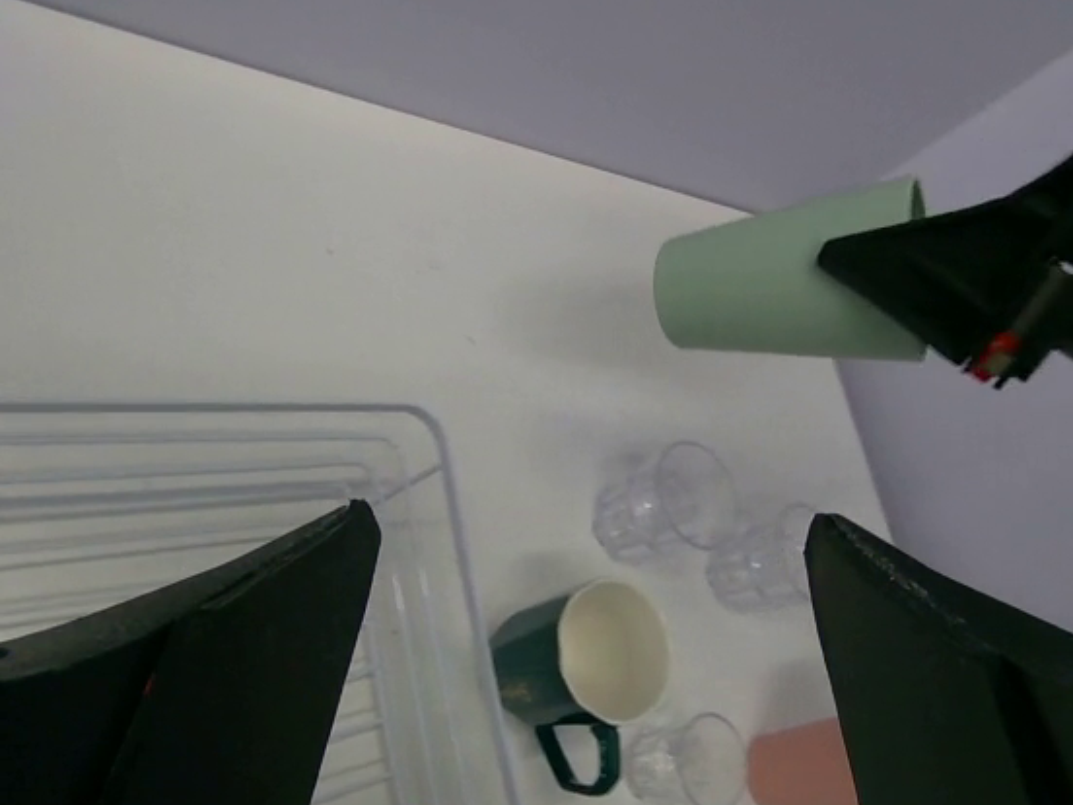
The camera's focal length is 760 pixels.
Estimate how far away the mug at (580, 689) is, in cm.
46.1
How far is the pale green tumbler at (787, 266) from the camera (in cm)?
36.4
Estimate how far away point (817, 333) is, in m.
0.360
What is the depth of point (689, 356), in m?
0.752
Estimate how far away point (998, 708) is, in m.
0.075
